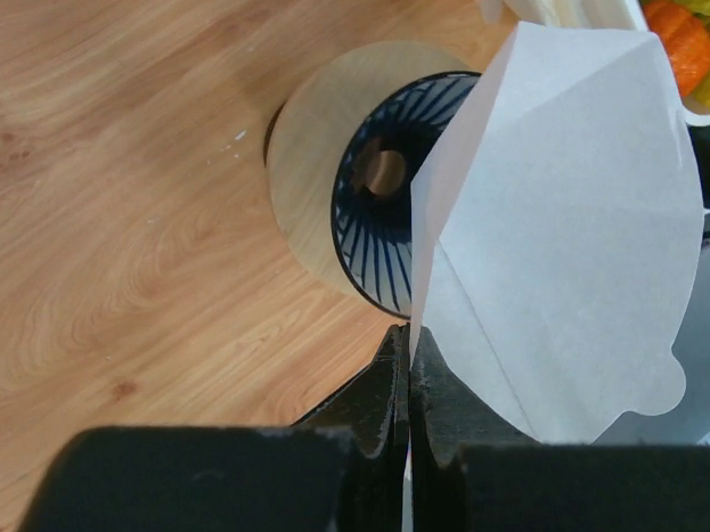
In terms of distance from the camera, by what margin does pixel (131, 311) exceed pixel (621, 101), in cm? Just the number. 24.9
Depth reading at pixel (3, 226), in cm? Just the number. 31.6
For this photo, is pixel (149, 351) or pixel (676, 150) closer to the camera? pixel (676, 150)
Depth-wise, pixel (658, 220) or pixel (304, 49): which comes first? pixel (658, 220)
